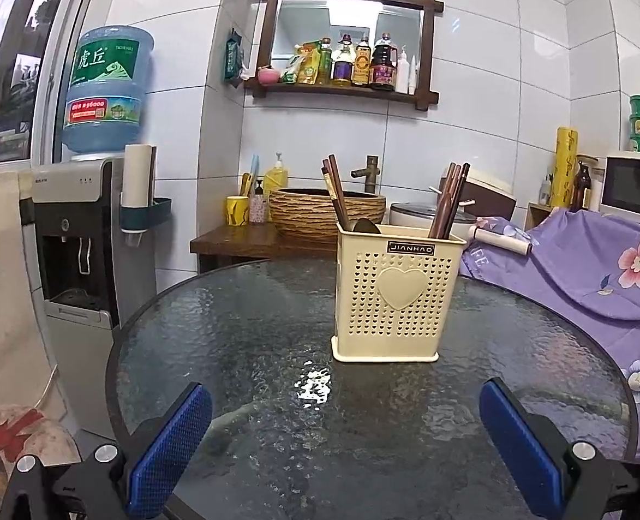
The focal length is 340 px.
Input: Is pixel column 115, row 114 nearer the camera than pixel column 557, row 91, or is it the reverse?
Output: Pixel column 115, row 114
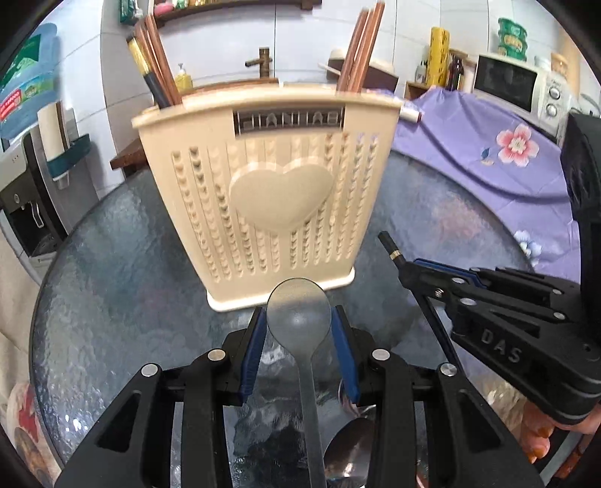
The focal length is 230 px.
Input: Is pixel column 454, row 297 nearer the camera than pixel column 326, row 223, or is it the reverse?
Output: Pixel column 454, row 297
